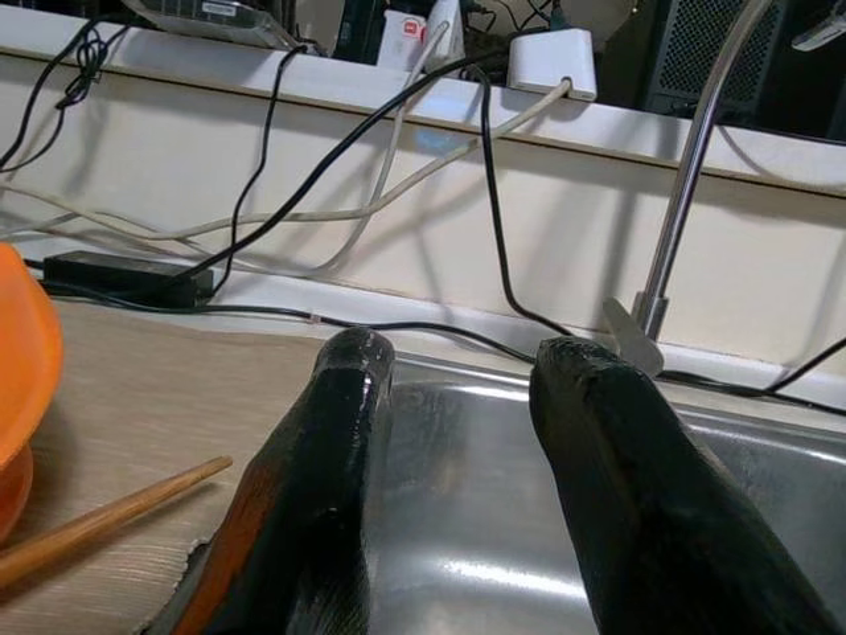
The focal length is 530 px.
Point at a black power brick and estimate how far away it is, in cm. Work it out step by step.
Location: (119, 277)
Edge pixels: (44, 266), (210, 292)
Apparent size = √((210 - 44)² + (292 - 266)²) = 168 px
Actual size ≈ 14.1 cm
Depth = focal length · actual size / apparent size = 530 · 14.1 / 168 = 44.5 cm
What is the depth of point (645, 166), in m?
0.484
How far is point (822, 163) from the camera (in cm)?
44.1
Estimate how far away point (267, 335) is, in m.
0.413
